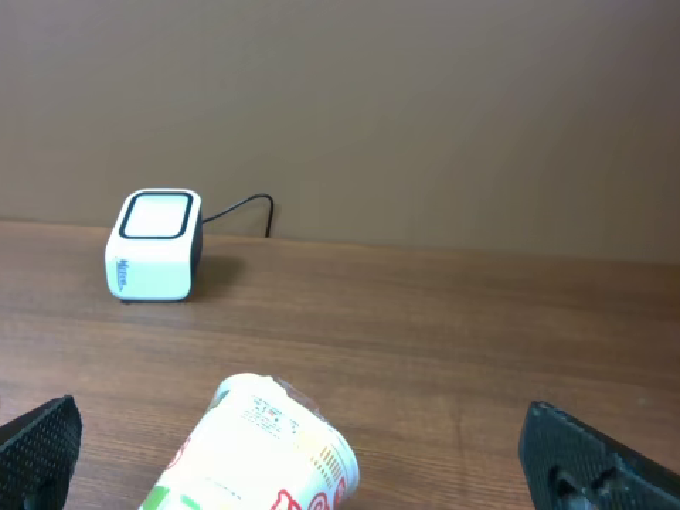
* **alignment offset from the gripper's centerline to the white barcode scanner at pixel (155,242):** left: 16 centimeters, down: 12 centimeters
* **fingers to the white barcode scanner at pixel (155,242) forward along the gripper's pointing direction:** 37 centimeters
